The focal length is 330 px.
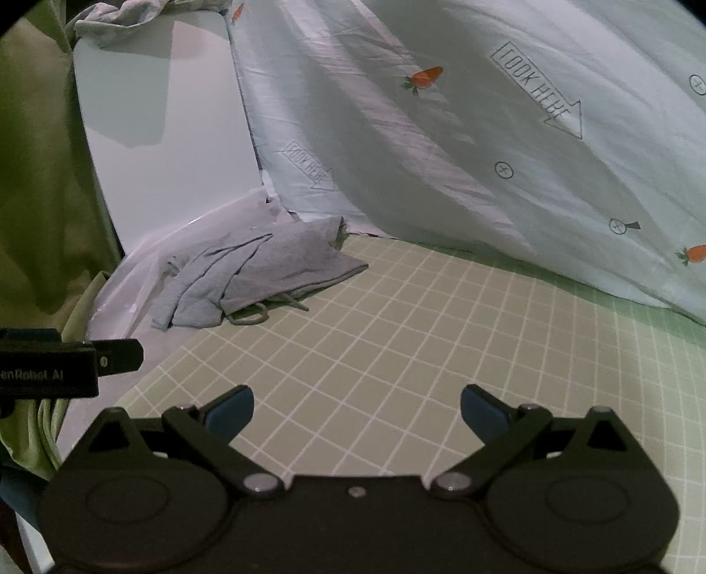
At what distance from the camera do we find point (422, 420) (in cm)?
32.0

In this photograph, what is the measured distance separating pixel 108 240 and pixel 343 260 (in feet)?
1.638

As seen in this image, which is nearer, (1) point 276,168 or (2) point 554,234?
(2) point 554,234

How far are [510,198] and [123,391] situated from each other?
2.115 feet

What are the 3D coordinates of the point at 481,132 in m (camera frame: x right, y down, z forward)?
(0.177, -0.257, 0.415)

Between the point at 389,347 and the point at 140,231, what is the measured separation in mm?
556

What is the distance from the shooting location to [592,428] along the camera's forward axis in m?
0.065

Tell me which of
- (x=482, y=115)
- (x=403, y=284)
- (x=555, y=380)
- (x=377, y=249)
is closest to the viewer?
(x=555, y=380)

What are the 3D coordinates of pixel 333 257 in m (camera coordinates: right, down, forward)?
(-0.048, -0.082, 0.555)

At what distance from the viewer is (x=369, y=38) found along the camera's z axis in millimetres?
405

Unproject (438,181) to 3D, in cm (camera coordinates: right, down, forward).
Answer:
(12.7, -20.6, 50.8)

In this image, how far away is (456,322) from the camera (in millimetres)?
436

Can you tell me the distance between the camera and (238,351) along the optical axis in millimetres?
417

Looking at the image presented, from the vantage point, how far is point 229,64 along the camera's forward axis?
1.934 feet

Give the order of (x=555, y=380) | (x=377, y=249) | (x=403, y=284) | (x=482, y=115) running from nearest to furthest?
(x=555, y=380) < (x=482, y=115) < (x=403, y=284) < (x=377, y=249)

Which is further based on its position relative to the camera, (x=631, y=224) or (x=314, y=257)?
(x=314, y=257)

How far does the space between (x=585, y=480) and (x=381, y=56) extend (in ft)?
1.879

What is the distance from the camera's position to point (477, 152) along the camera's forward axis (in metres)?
0.440

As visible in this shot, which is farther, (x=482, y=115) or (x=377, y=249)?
(x=377, y=249)

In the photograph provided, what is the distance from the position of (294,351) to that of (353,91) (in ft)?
1.453

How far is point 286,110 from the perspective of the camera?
0.590m

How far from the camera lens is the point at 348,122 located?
0.527 meters

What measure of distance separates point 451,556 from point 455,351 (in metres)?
0.374
